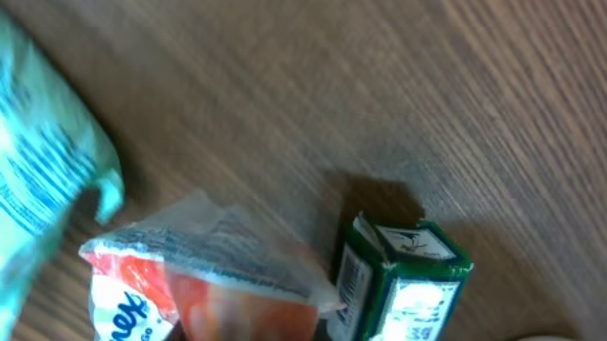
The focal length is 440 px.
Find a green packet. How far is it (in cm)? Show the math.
Pixel: (406, 267)
Edge pixels: (338, 287), (439, 333)
Size in pixels = √((439 - 338)² + (333 - 287)²) = 111 px
Physical size ≈ 3.5 cm
Depth = focal length · physical size / size in pixels = 440 · 3.5 / 111 = 13.9 cm
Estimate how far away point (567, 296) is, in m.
0.178
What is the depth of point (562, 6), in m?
0.133
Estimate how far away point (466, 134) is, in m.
0.146
